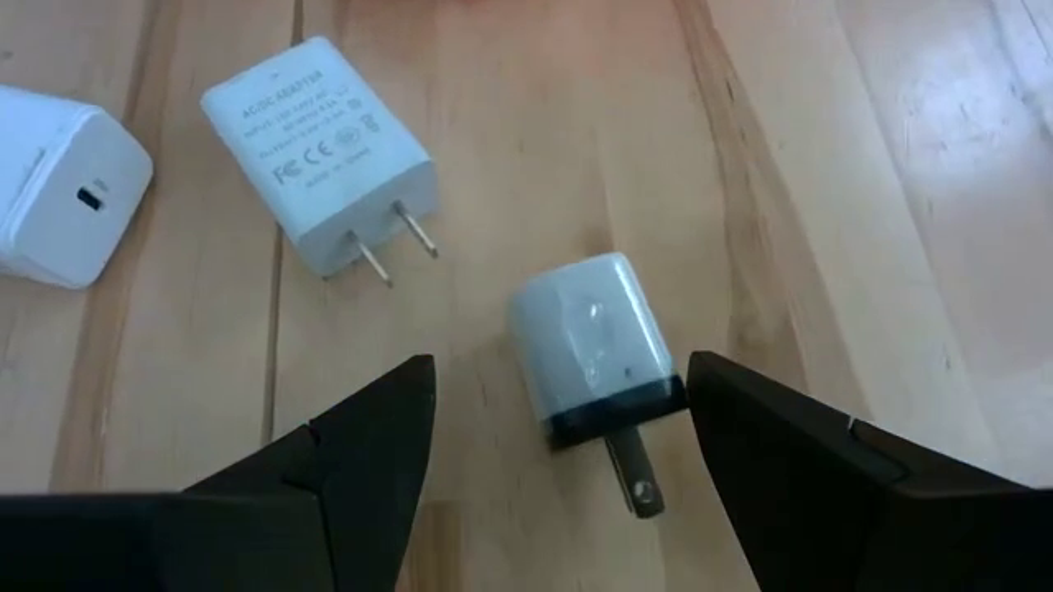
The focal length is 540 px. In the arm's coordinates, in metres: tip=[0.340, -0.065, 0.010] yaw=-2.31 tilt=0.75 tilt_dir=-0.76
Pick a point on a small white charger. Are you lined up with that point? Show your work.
Small white charger: at (588, 349)
Where the gripper would land if lowered vertically: (578, 386)
Error right in the picture ≈ 0.002 m
Error up in the picture ≈ 0.007 m
Picture right, in the arm's axes = (cos(yaw), sin(yaw)) = (cos(-2.31), sin(-2.31)) = (-0.674, -0.739)
Picture up, in the arm's axes = (-sin(yaw), cos(yaw)) = (0.739, -0.674)
Move = error right × picture right + error up × picture up = 0.002 × (-0.674, -0.739) + 0.007 × (0.739, -0.674) = (0.004, -0.006) m
New position = tip + move = (0.340, -0.065) + (0.004, -0.006) = (0.344, -0.071) m
Distance to move = √(0.004² + (-0.006)²) = 0.007 m
Lined up (within 0.02 m)? 0.007 < 0.02, so yes
